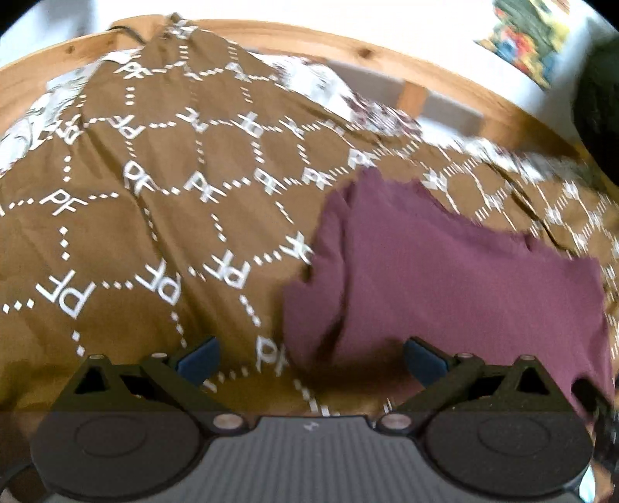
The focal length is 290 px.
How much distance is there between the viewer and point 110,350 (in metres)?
0.135

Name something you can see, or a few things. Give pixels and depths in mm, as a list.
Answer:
- maroon shirt (457, 279): 272 mm
- brown bedspread (147, 216): 179 mm

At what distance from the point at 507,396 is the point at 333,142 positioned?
352mm

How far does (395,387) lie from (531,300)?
24.3cm

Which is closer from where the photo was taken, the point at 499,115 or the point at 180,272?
the point at 180,272

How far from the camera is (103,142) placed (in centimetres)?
16.7

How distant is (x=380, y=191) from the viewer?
11.99 inches

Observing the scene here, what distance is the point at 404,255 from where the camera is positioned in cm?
27.3

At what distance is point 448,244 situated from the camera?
30.3 cm

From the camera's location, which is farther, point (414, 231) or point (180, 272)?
point (414, 231)

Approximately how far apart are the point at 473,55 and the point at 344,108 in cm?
33.4

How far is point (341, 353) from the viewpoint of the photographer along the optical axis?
0.566 ft

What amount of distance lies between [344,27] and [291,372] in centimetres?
56.7

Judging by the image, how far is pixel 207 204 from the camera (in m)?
0.223

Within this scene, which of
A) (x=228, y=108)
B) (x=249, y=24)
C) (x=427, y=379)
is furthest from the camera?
(x=249, y=24)

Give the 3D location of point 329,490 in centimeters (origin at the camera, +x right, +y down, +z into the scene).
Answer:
(0.3, 3.9, 3.9)

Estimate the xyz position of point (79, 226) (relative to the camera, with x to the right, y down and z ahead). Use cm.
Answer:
(-15.6, -2.7, 14.3)

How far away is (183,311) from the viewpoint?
0.592 feet
